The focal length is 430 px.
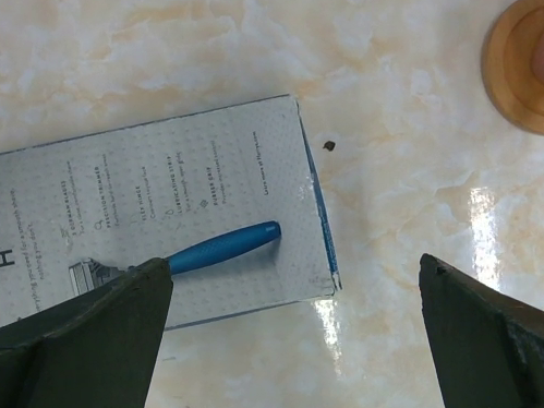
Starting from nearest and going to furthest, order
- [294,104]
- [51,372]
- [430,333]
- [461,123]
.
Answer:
[51,372]
[430,333]
[294,104]
[461,123]

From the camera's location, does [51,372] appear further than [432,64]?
No

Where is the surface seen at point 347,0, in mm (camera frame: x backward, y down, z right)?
(-265, -127, 47)

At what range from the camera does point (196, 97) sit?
26.7 cm

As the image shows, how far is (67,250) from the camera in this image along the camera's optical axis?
23.5 cm

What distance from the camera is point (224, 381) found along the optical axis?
265 mm

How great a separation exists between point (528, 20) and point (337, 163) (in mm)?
147

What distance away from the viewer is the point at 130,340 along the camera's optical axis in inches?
4.53

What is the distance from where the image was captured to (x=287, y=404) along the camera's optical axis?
26.4 centimetres

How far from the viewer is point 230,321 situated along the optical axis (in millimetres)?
266

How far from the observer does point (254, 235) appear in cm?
23.0

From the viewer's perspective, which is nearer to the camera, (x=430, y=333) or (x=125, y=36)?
(x=430, y=333)

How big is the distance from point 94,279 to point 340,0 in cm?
22.1

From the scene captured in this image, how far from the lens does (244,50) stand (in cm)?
26.7

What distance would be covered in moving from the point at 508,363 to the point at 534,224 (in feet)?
0.709

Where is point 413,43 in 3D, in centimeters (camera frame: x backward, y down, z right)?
(-26.4, -10.1, 8.9)

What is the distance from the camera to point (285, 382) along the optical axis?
0.264 m

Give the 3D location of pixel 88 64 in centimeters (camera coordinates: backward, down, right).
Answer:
(-26.9, -8.6, -11.3)

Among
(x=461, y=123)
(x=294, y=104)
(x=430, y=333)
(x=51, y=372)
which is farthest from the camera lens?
(x=461, y=123)

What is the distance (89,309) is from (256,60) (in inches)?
8.08

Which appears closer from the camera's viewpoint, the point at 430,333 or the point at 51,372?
the point at 51,372

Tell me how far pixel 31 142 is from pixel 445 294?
0.258 meters

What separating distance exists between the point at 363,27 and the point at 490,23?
80mm
